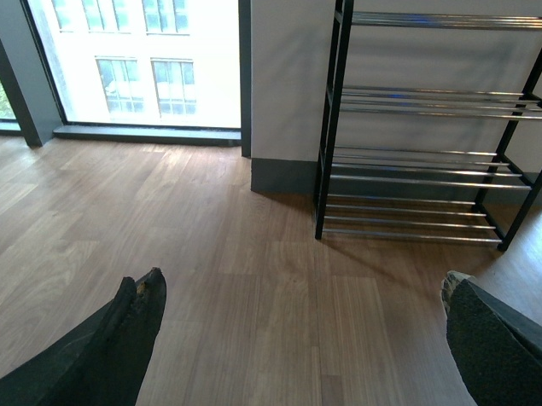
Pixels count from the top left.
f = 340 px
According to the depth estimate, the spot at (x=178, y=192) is one hundred ten centimetres from the camera.
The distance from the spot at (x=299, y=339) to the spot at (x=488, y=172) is seventy-three centimetres.
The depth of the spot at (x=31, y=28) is one hundred thirty-three centimetres.
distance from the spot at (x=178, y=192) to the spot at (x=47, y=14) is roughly ninety-six centimetres
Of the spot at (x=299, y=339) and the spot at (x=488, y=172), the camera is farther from the spot at (x=488, y=172).
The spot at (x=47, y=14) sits one hundred thirty-five centimetres from the camera.
